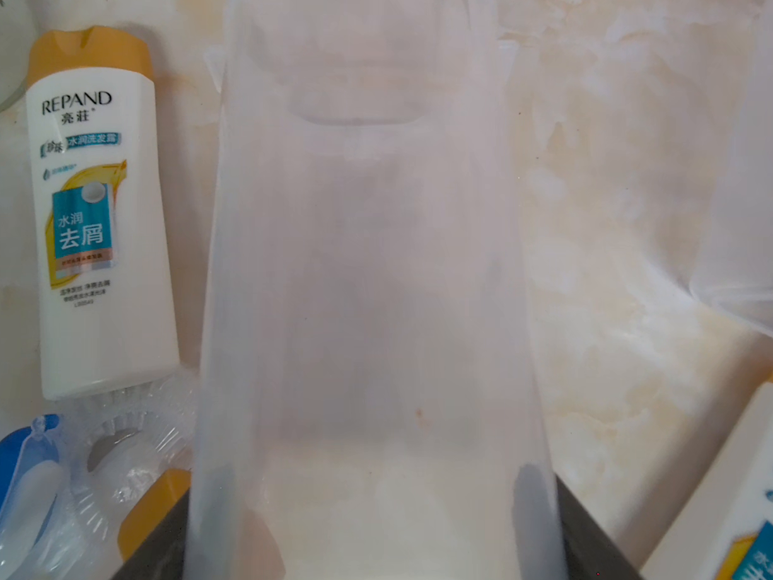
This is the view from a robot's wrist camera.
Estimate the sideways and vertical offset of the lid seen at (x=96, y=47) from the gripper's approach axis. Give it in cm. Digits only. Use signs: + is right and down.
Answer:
(-9.4, -8.3)
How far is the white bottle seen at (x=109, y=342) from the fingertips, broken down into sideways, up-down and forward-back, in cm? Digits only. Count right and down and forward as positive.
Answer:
(-7.8, -0.9, +4.1)
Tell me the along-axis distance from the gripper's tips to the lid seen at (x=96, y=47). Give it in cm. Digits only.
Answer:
9.9
